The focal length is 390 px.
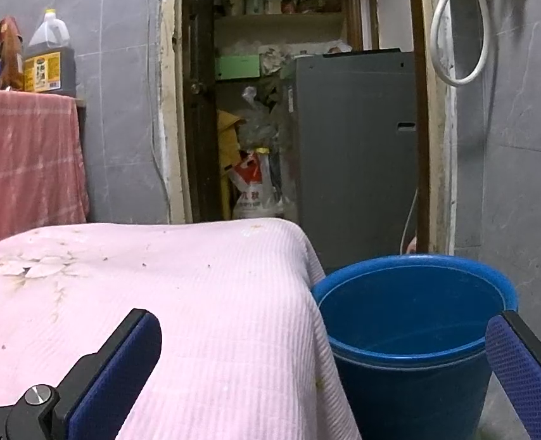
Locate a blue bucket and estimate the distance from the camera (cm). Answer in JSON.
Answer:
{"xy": [412, 367], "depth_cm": 34.0}

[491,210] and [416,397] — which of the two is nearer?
[416,397]

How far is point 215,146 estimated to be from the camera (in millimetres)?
1797

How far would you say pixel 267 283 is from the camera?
0.324m

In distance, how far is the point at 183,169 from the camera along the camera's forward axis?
982mm

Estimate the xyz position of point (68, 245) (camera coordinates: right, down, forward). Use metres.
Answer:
(-0.278, 0.038, 0.484)

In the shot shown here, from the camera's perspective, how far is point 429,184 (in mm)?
1031

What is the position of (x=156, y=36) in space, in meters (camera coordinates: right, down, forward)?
(-0.302, -0.456, 0.882)

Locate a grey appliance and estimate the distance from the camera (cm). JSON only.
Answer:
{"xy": [355, 145], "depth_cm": 132.2}

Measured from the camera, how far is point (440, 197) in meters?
1.006

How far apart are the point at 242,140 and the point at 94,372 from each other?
1923 mm

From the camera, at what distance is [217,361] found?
0.783 ft

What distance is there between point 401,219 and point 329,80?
1.872 ft

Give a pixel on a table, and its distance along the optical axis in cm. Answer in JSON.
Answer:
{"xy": [209, 335], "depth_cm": 25.9}

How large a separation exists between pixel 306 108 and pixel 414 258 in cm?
84.0

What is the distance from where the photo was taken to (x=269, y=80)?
1.858 meters

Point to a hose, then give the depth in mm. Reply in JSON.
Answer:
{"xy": [485, 14], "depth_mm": 744}

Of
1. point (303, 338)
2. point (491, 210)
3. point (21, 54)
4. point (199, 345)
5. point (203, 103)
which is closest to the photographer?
point (199, 345)

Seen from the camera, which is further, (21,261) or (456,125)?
(456,125)

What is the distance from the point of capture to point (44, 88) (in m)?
0.809

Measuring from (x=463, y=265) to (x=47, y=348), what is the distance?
0.524 meters
